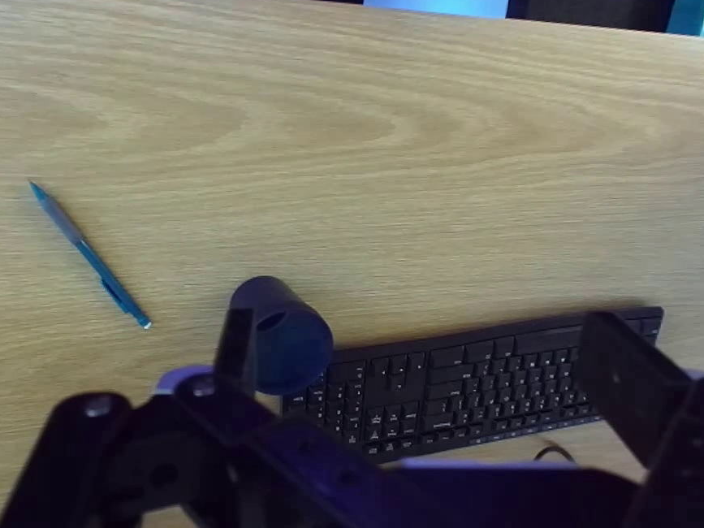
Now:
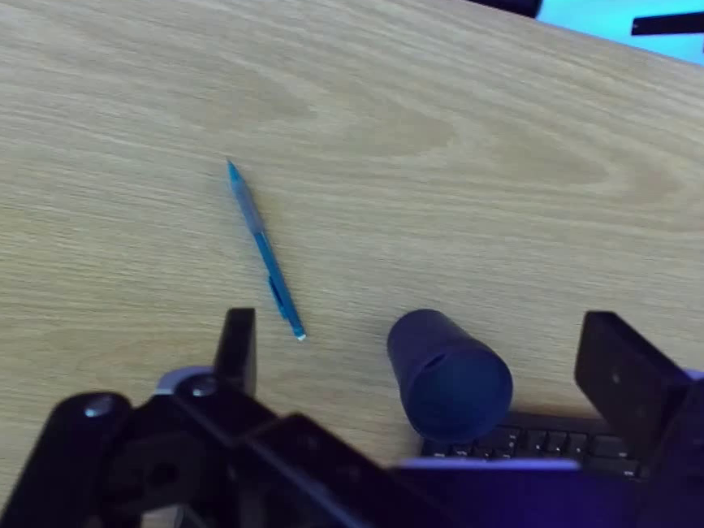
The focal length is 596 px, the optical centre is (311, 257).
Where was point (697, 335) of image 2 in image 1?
[504, 248]
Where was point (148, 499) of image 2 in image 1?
on the gripper
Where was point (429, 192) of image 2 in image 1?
[236, 173]
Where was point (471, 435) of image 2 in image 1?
[306, 383]
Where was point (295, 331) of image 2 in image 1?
[140, 321]
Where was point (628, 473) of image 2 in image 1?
[467, 376]
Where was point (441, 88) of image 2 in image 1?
[221, 77]
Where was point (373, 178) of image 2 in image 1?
[179, 170]
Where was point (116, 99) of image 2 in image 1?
out of view
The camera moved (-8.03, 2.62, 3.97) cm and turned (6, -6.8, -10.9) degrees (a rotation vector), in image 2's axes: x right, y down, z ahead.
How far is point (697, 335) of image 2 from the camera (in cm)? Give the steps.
In image 1: (504, 248)
Lens distortion: small
With the camera's turn undone = (504, 248) rotated by (-6, 6.8, 10.9) degrees = (579, 357)
Shift in x = 579 - 697 = -118 px
Pixels from centre = 579 - 311 = 268 px
Depth = (focal length * move right - pixels from centre * move ahead) / shift = (596 * (-8.03) - 268 * 3.97) / (-118) = (-4785.88 - 1063.96) / (-118) = -5849.84 / (-118) = 49.6 cm
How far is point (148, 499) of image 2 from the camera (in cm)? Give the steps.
In image 1: it moves with the camera, so can't triangulate
Estimated depth: about 11.3 cm
